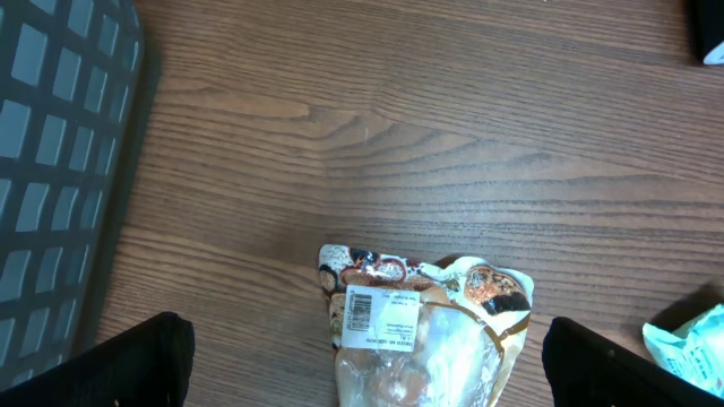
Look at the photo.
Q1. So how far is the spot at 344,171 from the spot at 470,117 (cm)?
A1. 10.4cm

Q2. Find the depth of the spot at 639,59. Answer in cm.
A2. 27.5cm

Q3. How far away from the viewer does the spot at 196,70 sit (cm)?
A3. 29.1cm

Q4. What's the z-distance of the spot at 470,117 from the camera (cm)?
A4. 27.8cm

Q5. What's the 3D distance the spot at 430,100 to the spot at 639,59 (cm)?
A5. 16.1cm

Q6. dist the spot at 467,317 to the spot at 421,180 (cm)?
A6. 10.3cm

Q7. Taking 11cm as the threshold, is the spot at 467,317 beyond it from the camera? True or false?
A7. true

